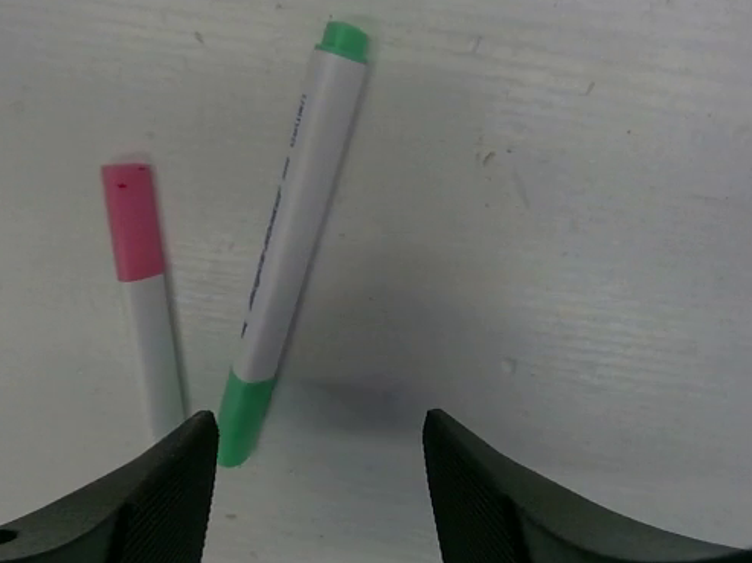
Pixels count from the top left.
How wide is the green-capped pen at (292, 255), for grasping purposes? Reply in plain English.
The real width of the green-capped pen at (292, 255) is roughly 1.4 cm.
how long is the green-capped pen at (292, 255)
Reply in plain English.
The overall length of the green-capped pen at (292, 255) works out to 12.3 cm.
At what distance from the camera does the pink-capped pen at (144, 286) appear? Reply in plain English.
The pink-capped pen at (144, 286) is at a depth of 16.5 cm.
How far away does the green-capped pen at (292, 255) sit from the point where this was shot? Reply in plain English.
In this image, the depth of the green-capped pen at (292, 255) is roughly 16.0 cm.
